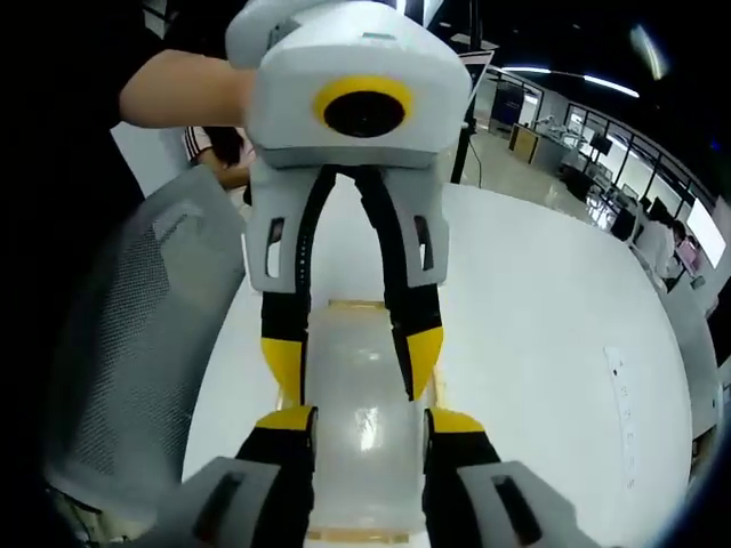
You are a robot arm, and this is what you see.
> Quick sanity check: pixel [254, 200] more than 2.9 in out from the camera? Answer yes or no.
Yes
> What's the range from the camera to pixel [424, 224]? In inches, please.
4.4 in
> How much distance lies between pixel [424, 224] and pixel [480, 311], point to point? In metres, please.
0.221 m
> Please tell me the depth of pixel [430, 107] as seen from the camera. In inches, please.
2.4 in
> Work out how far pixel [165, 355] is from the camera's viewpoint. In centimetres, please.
19.2 cm
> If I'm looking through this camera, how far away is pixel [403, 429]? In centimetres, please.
19.8 cm
